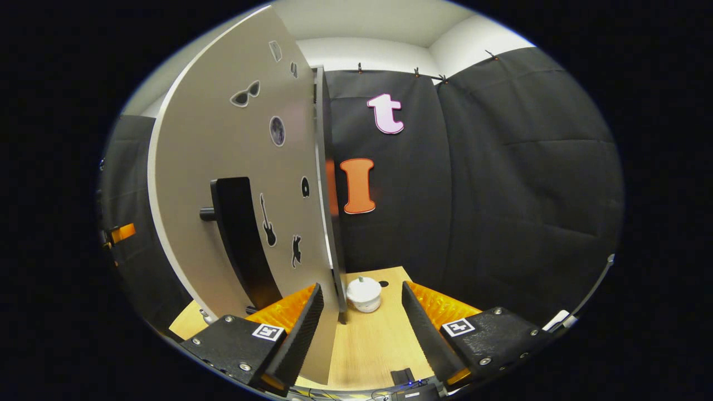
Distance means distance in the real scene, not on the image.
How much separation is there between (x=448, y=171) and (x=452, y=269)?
0.213 meters

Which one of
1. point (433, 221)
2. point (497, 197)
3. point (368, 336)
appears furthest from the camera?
point (433, 221)

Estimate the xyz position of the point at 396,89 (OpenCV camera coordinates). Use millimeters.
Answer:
(67, -226, 242)

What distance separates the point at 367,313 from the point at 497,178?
0.900ft

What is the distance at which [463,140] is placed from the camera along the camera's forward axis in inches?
9.48

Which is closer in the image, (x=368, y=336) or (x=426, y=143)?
(x=368, y=336)

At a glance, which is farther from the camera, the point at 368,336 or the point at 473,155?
the point at 473,155

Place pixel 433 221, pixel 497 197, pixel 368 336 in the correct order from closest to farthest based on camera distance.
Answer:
pixel 368 336
pixel 497 197
pixel 433 221

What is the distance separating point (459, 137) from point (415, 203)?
0.153 meters

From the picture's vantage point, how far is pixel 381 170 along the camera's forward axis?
0.267 m

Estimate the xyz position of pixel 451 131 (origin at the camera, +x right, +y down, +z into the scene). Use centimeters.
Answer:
(16.6, -14.8, 25.8)

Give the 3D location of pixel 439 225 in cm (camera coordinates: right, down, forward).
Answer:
(14.4, 4.1, 28.8)

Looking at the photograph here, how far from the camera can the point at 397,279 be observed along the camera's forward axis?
25.3 cm

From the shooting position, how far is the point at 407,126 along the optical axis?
0.845 feet

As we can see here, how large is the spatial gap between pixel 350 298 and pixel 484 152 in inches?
11.54

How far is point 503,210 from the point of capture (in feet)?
0.629

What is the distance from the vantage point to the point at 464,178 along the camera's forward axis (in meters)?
0.256

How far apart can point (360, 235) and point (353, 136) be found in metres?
0.177

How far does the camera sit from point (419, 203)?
279mm

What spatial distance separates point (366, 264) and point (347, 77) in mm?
366

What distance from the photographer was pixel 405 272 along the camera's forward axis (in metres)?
0.270

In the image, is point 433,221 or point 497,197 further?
point 433,221

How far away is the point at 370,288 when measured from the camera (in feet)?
0.577
